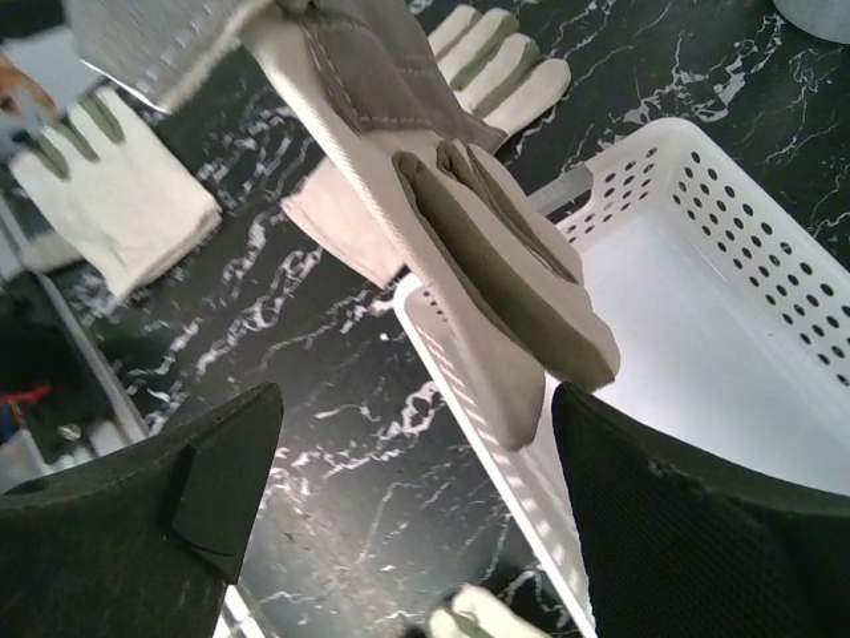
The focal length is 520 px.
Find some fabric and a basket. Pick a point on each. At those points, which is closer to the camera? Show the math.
Fabric: at (120, 198), depth ~ 50.7 cm
Basket: at (724, 305), depth ~ 34.7 cm
Comparison: 34.7 < 50.7
Closer to the camera: basket
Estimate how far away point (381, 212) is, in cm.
11.6
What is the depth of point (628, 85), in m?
0.42
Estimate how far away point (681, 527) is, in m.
0.07
